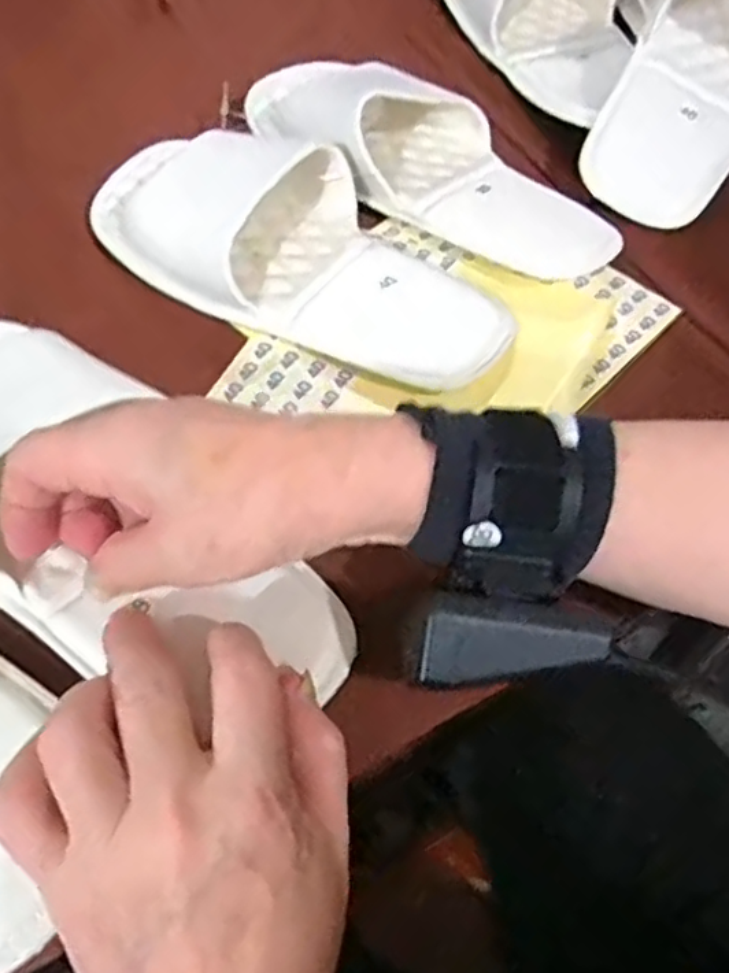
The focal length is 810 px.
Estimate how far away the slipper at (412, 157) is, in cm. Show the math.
Edges: (264, 76), (618, 252)
True size parallel to the image plane ≈ 21.9 cm
Size in pixels = √((618 − 264)² + (252 − 76)²) = 395 px
Depth = focal length × true size ÷ size in pixels = 810 × 21.9 ÷ 395 = 44.9 cm
